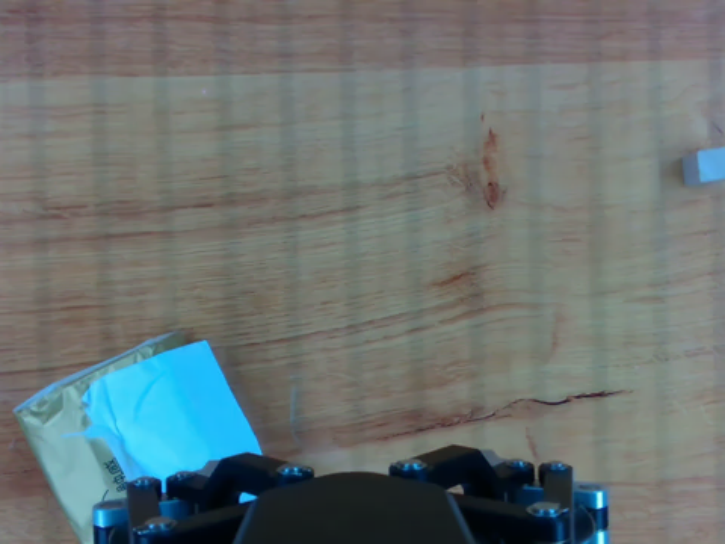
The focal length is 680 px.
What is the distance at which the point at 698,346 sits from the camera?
1.487 feet

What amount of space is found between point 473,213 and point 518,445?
6.12 inches

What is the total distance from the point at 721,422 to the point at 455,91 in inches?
11.03

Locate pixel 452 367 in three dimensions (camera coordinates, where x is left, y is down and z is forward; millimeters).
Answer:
(-59, 63, 450)

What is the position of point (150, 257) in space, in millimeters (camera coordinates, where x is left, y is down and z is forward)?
(138, -9, 444)

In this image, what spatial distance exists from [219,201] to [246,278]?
5.3 centimetres

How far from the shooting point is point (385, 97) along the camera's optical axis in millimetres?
448

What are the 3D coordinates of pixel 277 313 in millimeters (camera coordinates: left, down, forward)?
(56, 27, 447)

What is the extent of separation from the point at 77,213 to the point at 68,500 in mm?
178

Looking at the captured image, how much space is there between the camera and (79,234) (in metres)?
0.44

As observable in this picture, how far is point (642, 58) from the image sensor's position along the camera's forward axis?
1.481ft

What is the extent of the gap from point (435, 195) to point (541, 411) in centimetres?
15.9

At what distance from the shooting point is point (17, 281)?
17.40 inches

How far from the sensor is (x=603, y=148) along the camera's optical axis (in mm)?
451

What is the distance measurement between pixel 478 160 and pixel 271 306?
0.544 ft

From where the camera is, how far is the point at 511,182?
45.0 centimetres

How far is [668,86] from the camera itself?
452 millimetres

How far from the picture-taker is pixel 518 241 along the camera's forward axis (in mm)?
450
